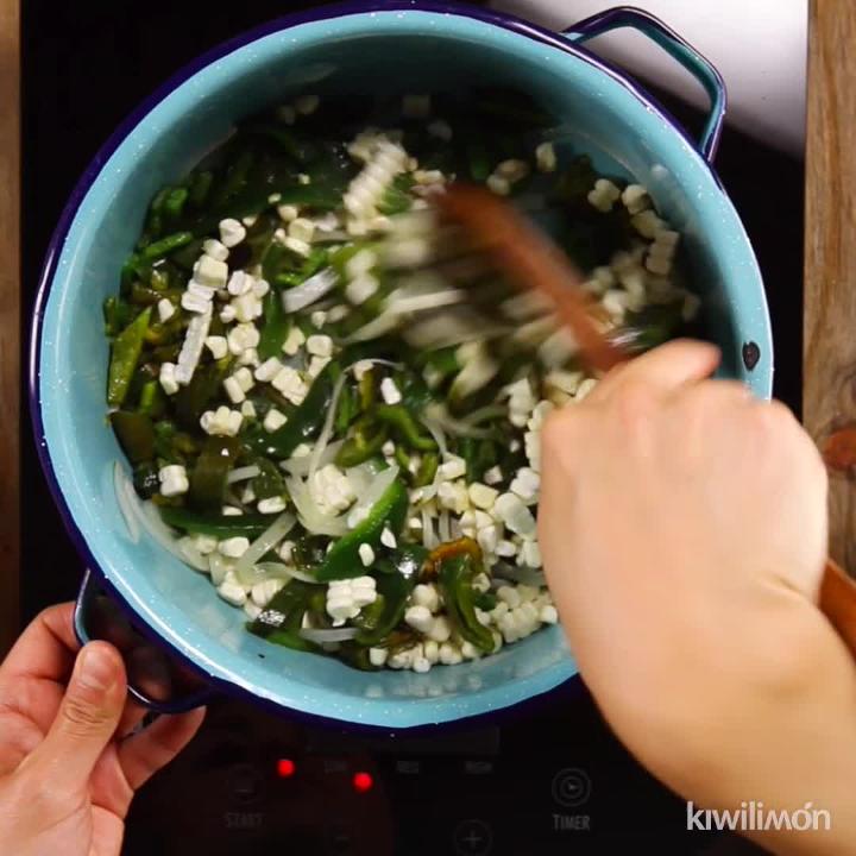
(1) I'd like to know the width of the wooden spoon handle at (532,265).
Solution: 1.9 centimeters.
(2) What distance separates the wooden spoon handle at (532,265) from the camera?
[A] 295.3 centimeters
[B] 61.6 centimeters
[C] 134.9 centimeters
Solution: [B]
(3) what is distance of the pot handle at (673,51) to the camera
[A] 34.7 centimeters
[B] 59.9 centimeters
[C] 103.5 centimeters
Solution: [B]
